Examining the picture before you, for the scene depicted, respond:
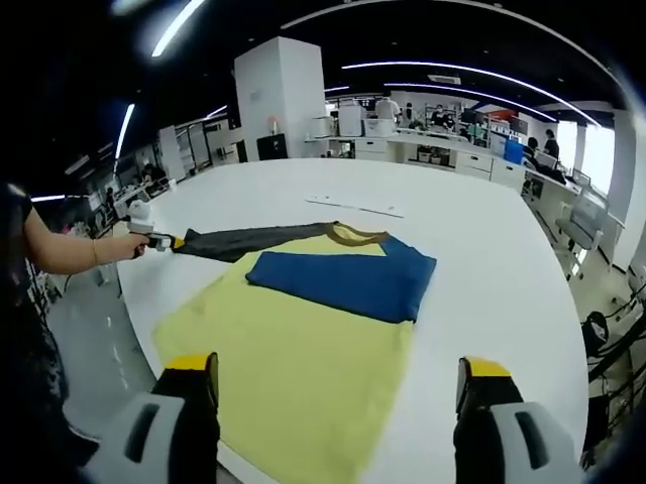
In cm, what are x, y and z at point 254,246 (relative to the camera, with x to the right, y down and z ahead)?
(-16.8, -2.3, 43.3)

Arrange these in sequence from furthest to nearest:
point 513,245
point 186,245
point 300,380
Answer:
1. point 186,245
2. point 513,245
3. point 300,380

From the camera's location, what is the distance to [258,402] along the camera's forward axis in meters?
0.19

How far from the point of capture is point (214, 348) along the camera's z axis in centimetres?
24.3

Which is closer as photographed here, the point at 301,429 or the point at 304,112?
the point at 301,429

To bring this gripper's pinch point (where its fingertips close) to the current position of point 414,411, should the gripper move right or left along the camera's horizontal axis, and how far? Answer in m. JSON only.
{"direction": "right", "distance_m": 0.073}

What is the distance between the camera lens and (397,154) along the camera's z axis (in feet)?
7.54

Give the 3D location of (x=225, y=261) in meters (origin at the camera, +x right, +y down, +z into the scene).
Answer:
(-0.227, 0.009, 0.407)

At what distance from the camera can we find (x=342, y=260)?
1.219 ft

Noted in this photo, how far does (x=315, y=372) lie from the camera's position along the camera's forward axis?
0.714 ft

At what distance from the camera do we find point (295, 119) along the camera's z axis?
86.79 inches

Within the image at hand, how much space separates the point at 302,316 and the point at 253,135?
2920 millimetres

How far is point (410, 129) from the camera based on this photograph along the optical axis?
3.60 meters

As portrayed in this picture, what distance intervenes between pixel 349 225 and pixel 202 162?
595.6 centimetres

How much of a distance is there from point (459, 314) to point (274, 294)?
282 millimetres

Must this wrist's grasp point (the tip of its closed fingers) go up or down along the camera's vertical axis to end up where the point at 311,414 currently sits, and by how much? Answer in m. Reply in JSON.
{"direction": "down", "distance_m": 0.108}

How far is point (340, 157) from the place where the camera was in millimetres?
2727

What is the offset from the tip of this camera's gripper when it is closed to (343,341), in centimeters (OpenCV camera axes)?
(0.1, 4.9, 12.3)

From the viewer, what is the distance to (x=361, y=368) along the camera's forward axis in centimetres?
21.8

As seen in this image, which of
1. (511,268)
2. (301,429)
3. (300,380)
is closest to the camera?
(301,429)

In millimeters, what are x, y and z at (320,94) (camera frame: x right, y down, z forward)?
(-183, -2303, 2349)

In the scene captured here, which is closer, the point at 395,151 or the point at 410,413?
the point at 410,413

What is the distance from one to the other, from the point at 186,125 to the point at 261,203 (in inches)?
232.54

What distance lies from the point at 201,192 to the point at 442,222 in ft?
3.64

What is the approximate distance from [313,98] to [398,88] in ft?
13.33

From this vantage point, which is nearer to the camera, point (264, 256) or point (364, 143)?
point (264, 256)

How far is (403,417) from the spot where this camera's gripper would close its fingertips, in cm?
13.0
